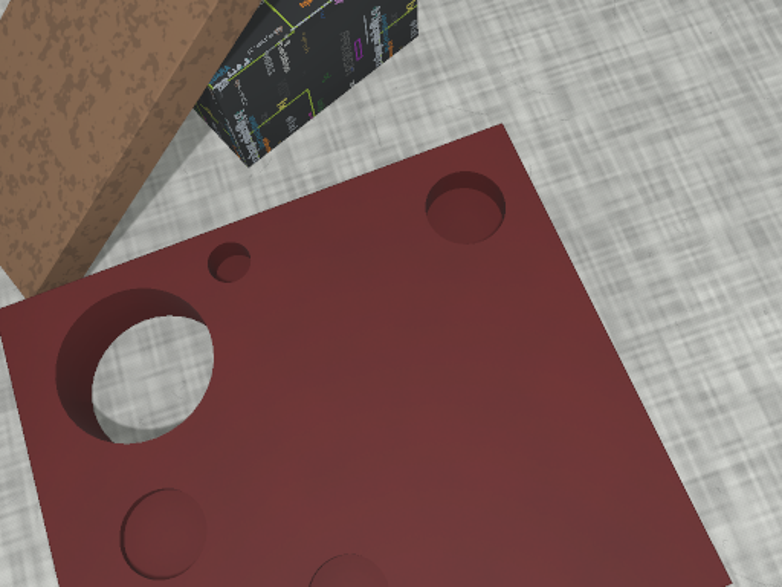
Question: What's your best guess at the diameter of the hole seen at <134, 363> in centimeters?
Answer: 5.0

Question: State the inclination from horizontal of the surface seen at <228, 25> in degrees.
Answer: 90

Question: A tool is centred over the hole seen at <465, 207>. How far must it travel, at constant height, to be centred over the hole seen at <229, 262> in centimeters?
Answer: 7.9

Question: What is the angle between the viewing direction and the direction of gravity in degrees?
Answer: 19

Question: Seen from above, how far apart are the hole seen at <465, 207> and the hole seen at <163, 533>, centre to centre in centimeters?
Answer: 13.6

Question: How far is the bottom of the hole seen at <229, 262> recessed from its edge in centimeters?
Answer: 1.1

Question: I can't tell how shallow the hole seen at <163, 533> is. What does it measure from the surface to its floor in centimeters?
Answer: 0.4

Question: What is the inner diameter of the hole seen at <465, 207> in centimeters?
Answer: 2.6

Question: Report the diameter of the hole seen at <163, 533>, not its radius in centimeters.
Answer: 2.6

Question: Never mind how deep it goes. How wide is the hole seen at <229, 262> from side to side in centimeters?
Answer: 1.4

